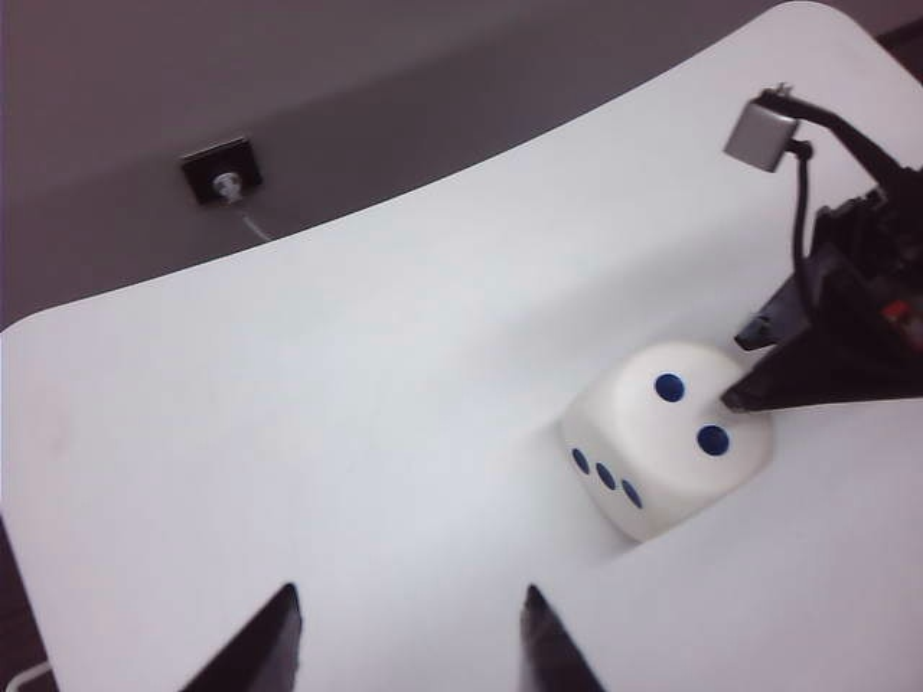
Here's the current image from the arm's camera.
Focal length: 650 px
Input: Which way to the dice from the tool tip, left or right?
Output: I'm going with right.
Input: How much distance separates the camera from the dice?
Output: The depth is 31.1cm.
